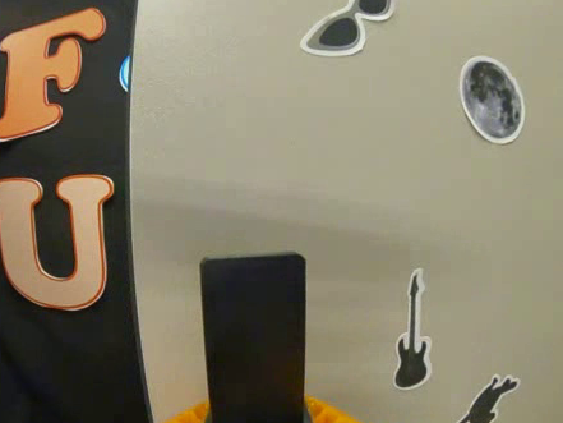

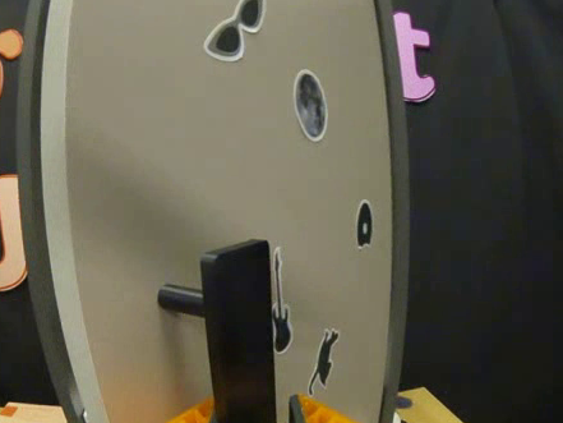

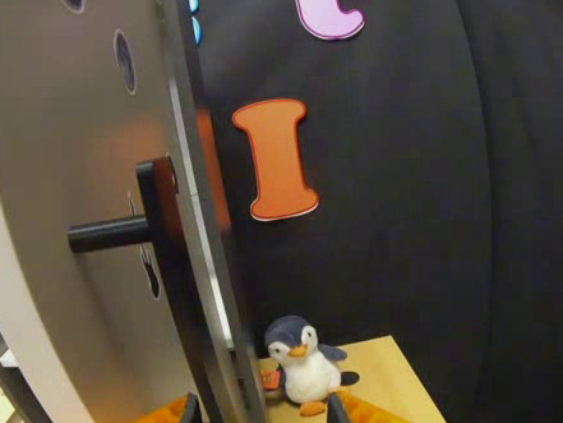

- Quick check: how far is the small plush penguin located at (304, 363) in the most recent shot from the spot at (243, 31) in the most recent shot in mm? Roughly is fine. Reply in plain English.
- Looks like 784 millimeters.
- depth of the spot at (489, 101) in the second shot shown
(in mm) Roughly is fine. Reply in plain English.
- Approximately 949 millimeters.
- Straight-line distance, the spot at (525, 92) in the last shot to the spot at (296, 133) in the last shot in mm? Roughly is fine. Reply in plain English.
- I'd say 543 millimeters.
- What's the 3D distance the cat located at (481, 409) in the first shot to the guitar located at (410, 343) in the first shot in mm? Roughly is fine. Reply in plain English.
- Roughly 83 millimeters in a straight line.
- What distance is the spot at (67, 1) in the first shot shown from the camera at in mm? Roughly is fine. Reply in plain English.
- Somewhere near 709 millimeters.
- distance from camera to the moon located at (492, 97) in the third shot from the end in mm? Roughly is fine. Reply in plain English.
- Roughly 194 millimeters.
